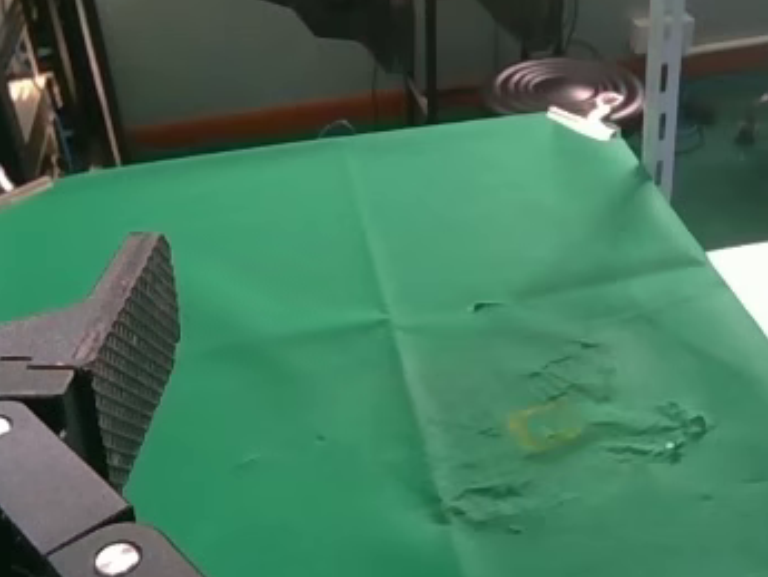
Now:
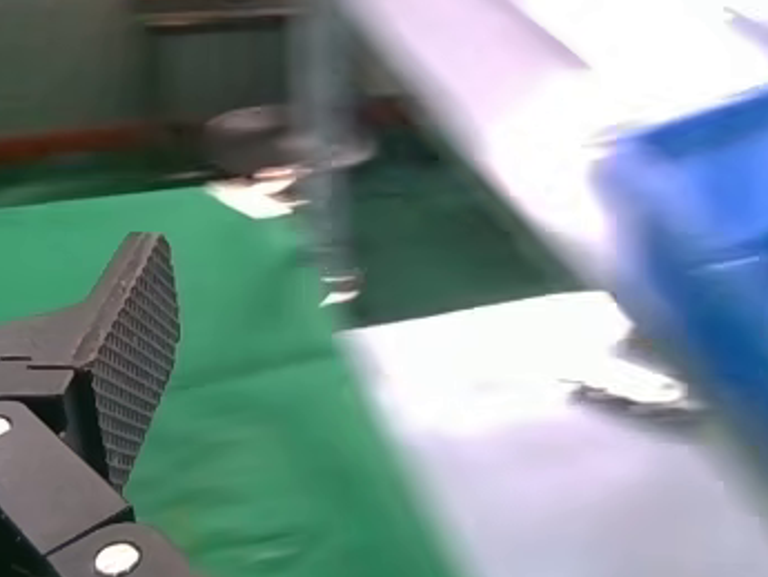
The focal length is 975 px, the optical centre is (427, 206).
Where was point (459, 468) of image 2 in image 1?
out of view
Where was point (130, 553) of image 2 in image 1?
on the gripper
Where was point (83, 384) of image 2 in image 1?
on the gripper
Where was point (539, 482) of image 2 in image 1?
out of view
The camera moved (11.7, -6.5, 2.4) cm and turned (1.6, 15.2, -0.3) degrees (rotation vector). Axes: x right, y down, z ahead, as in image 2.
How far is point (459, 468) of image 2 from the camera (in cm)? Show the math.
Match in image 1: out of view, so can't triangulate
Depth by eye ≈ 70.9 cm
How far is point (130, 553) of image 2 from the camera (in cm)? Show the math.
Match in image 1: it moves with the camera, so can't triangulate
Depth by eye ≈ 8.2 cm
